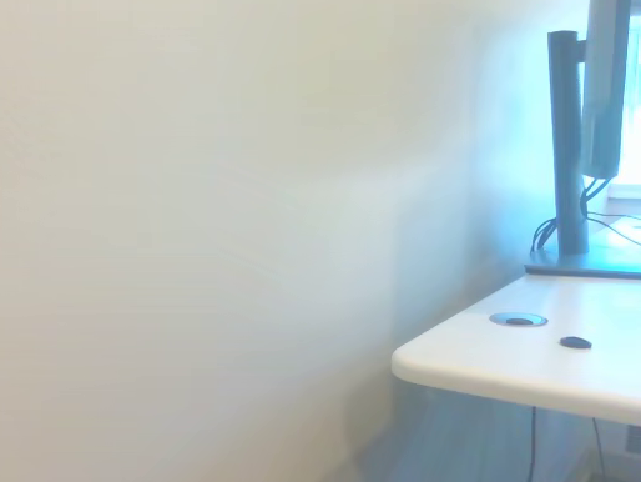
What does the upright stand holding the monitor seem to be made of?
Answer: It looks like it's made of dark metal.
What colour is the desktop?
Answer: White
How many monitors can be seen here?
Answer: There is one monitor, seen from the side.
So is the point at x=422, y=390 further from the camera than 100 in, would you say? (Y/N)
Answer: N.
